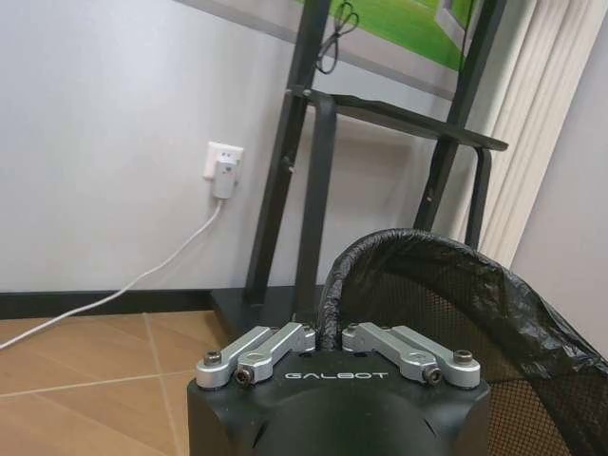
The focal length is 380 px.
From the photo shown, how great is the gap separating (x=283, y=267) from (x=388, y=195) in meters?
0.396

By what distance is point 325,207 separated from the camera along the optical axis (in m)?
0.702

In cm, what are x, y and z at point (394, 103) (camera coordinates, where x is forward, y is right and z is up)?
(105.7, 25.2, 36.7)

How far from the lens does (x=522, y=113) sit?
1108 mm

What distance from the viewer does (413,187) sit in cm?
120.5

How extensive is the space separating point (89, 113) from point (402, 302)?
2.358 ft

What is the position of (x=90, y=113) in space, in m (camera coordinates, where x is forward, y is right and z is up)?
(0.722, -0.418, 0.232)

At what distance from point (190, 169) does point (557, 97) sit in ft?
3.698

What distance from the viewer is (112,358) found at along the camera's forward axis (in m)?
0.735

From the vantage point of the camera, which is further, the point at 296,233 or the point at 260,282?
the point at 296,233

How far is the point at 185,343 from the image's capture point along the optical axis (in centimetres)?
83.6

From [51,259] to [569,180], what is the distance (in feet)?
4.917

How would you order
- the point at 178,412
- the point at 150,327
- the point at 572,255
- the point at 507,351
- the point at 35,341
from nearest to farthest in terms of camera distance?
the point at 507,351, the point at 178,412, the point at 35,341, the point at 150,327, the point at 572,255

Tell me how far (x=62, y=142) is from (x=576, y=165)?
1449 millimetres

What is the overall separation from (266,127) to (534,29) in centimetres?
79.2

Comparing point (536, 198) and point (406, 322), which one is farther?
point (536, 198)

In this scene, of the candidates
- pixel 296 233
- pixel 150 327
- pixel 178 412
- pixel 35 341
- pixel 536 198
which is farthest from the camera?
pixel 536 198

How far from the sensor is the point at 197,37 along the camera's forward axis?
764 millimetres

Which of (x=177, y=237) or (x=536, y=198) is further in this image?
(x=536, y=198)

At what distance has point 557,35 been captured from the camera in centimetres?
107.6

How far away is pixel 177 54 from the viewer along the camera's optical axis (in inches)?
29.80

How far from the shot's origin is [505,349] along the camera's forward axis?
27.6 centimetres

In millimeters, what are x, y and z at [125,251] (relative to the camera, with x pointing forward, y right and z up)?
(842, -406, -42)
